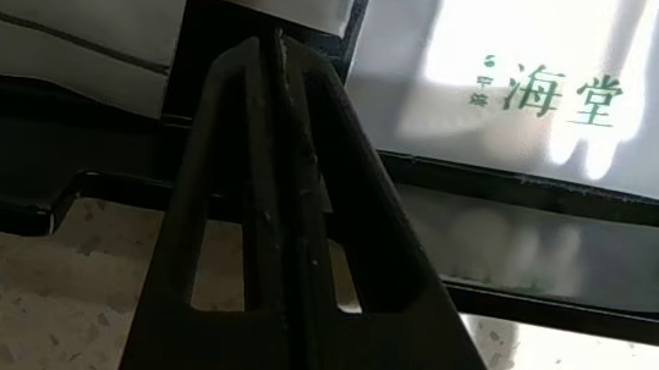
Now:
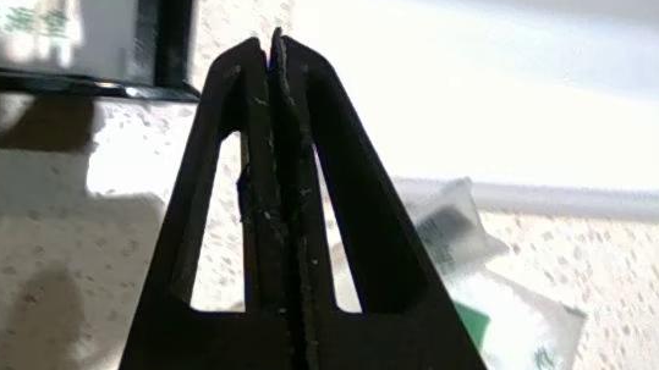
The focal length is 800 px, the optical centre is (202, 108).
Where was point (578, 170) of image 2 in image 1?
out of view
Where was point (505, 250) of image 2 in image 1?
out of view
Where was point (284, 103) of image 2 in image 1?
on the gripper
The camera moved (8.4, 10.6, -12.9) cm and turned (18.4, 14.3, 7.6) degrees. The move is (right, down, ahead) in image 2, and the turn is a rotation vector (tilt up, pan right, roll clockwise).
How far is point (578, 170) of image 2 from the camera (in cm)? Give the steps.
Same point in image 1: out of view, so can't triangulate
Depth by eye ~ 48.1 cm
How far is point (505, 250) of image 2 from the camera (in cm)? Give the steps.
Same point in image 1: out of view, so can't triangulate
Depth by eye ~ 32.3 cm
